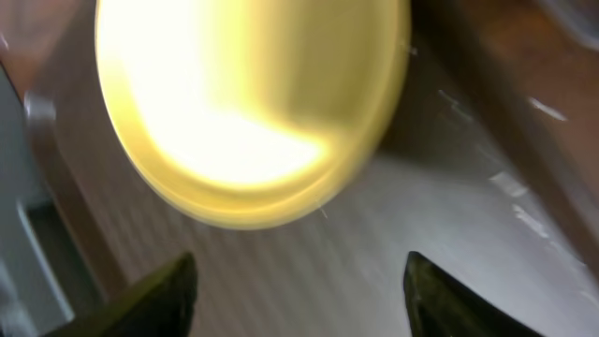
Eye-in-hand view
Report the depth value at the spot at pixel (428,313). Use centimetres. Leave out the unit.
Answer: 7.9
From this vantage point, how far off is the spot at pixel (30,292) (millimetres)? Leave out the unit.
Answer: 223
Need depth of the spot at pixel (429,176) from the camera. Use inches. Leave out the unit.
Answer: 5.7
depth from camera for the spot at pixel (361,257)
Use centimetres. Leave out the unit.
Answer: 16.3
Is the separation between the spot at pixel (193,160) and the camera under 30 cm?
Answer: yes
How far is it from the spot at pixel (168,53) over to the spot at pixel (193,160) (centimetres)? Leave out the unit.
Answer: 7.0
